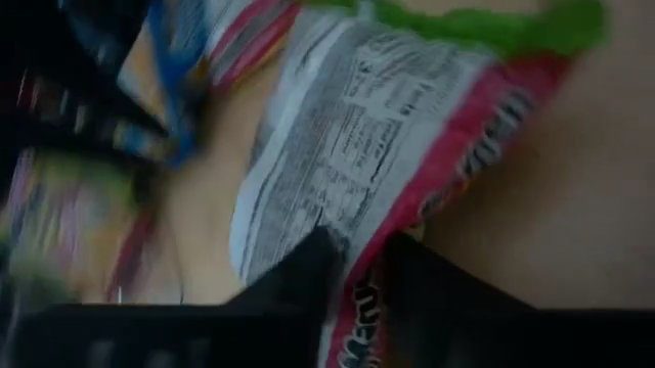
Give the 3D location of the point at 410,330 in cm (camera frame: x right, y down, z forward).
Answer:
(2.0, 3.5, 8.0)

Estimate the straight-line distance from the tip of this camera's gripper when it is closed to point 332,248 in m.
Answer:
0.019

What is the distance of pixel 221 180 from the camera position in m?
0.247

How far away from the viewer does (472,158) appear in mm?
80

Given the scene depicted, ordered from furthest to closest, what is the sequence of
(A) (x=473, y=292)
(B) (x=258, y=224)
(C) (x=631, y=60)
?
(B) (x=258, y=224), (C) (x=631, y=60), (A) (x=473, y=292)

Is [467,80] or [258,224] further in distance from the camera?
[258,224]

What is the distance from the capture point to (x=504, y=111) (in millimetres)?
77

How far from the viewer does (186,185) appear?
295mm

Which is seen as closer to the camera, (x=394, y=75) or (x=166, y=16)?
(x=394, y=75)

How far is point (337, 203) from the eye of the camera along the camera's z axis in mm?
96

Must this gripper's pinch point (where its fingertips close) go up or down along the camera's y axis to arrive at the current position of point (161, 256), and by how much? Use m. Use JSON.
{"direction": "down", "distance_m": 0.044}

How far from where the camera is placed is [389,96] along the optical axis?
0.089 metres

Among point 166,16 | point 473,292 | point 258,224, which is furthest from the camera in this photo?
point 166,16

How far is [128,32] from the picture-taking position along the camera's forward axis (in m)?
0.369

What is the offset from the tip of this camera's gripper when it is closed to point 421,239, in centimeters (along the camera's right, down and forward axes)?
(2.2, 0.0, 0.8)

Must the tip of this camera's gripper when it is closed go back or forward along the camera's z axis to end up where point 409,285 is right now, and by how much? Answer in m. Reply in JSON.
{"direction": "back", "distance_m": 0.030}

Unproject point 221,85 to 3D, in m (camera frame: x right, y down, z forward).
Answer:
(-0.085, -0.081, 0.261)

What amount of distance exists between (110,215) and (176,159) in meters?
0.088

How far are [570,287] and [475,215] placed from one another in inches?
1.24

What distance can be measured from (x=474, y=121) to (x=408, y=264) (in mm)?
37

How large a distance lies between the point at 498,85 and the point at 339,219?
2.05 inches

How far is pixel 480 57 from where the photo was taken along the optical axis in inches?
3.19

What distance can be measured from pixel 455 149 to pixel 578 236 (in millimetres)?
42

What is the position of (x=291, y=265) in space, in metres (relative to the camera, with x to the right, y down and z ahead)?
(-0.009, 0.018, 0.076)

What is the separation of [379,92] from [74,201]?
0.325m

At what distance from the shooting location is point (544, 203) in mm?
93
